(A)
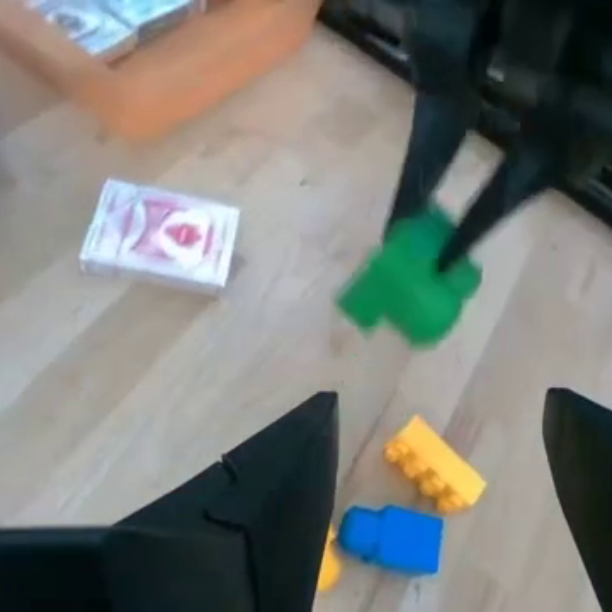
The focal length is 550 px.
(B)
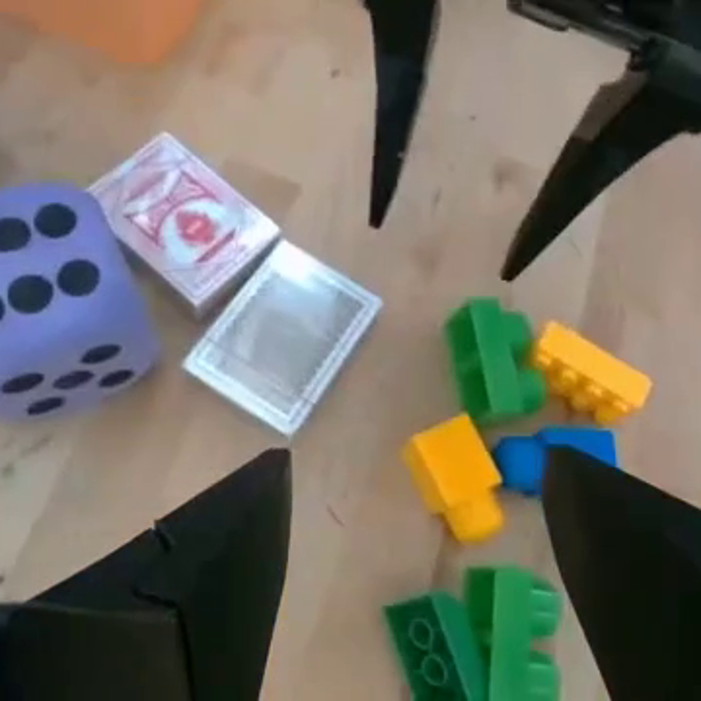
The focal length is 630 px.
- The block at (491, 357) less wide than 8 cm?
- Yes
